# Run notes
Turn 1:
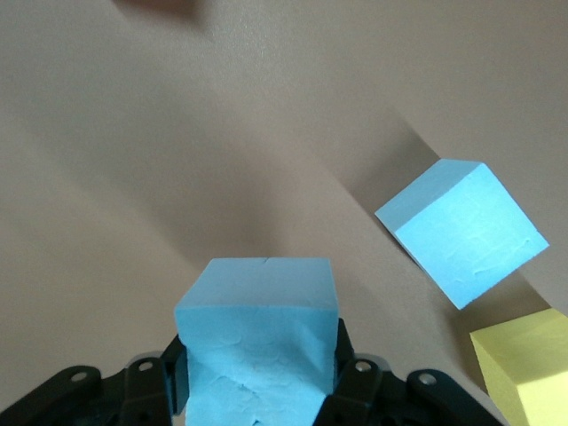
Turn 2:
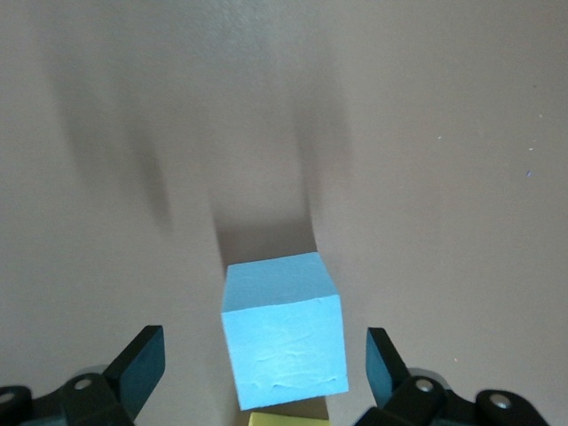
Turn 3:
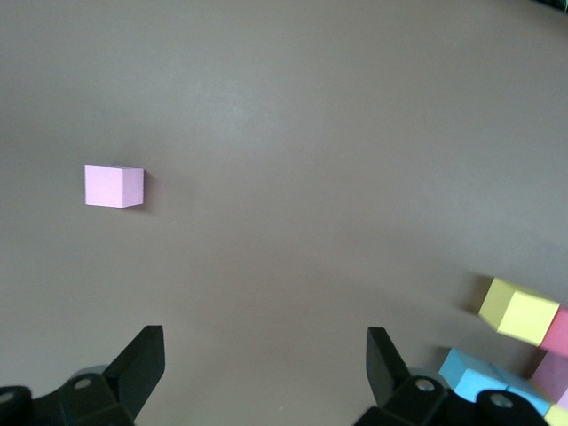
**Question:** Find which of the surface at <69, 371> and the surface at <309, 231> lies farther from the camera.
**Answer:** The surface at <69, 371> is further.

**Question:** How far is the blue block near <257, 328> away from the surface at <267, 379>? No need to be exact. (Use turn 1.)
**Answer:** My estimate is 0.02 m.

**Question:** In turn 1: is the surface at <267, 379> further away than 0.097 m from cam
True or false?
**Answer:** true

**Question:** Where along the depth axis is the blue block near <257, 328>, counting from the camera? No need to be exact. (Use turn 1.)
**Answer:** 0.13 m or so.

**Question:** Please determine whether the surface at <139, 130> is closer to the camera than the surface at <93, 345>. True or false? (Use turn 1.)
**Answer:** true

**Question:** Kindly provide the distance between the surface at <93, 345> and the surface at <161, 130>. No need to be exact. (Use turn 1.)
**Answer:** 0.19 m or so.

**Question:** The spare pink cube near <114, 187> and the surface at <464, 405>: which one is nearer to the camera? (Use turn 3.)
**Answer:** the surface at <464, 405>

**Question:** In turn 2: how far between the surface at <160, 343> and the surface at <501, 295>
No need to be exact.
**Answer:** I get 0.24 m.

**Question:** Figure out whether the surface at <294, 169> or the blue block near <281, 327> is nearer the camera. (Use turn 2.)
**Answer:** Pretty sure it's the blue block near <281, 327>.

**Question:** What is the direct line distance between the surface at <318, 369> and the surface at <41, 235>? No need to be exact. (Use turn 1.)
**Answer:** Around 0.25 m, point to point.

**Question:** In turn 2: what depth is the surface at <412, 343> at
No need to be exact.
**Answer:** Estimated at 0.25 m.

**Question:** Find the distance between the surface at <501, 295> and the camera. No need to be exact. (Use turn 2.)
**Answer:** I'd estimate 0.25 m.

